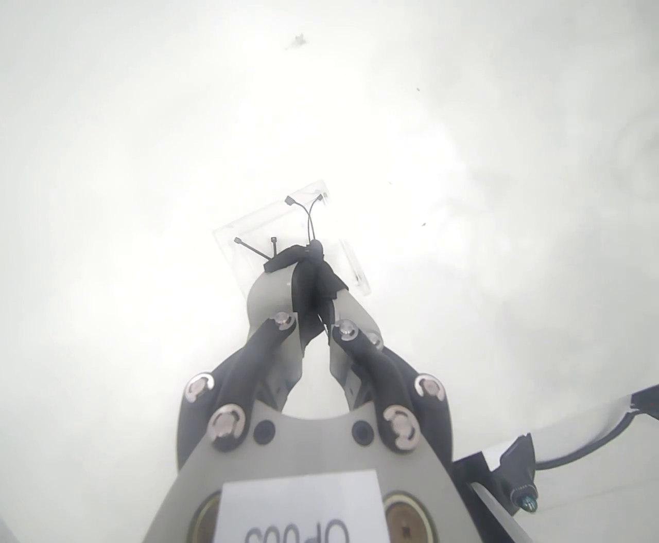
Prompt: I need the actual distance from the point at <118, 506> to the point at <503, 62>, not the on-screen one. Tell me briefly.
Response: I get 23 inches.

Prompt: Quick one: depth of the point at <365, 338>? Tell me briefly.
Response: Roughly 3 inches.

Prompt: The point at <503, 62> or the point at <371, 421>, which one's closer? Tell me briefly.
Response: Going with the point at <371, 421>.

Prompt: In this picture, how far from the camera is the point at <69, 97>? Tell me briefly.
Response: It's roughly 8 inches from the lens.

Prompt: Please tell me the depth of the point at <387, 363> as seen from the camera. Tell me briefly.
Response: 3 inches.

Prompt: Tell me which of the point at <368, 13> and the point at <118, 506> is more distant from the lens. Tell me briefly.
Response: The point at <118, 506>.

